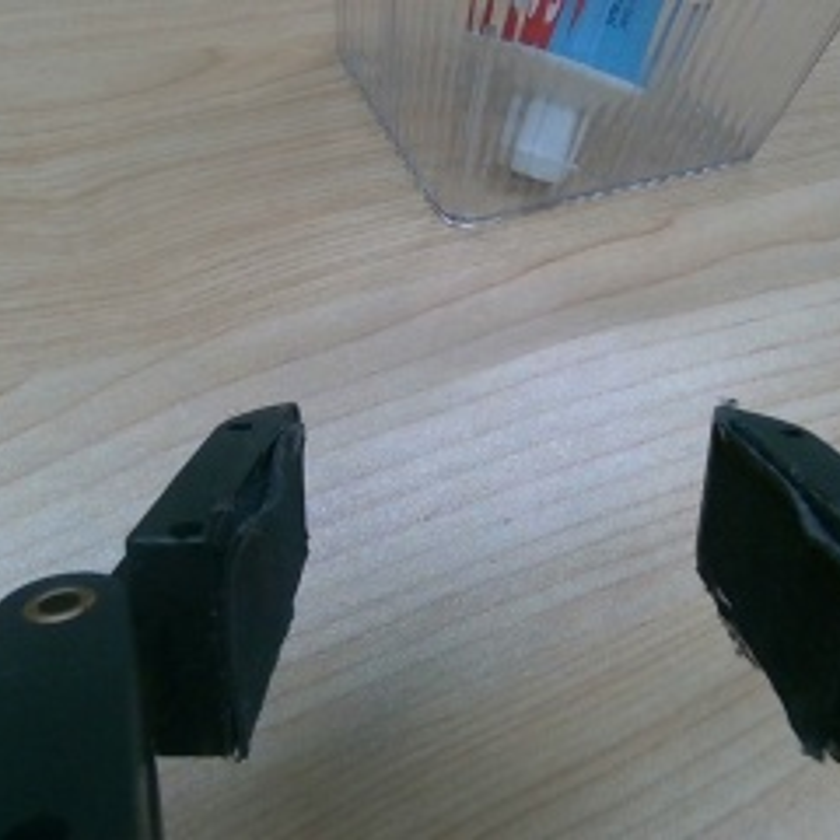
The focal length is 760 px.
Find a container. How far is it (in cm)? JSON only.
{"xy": [551, 99], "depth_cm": 15.8}
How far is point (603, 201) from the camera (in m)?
0.197
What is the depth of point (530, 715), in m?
0.129
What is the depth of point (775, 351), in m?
0.178
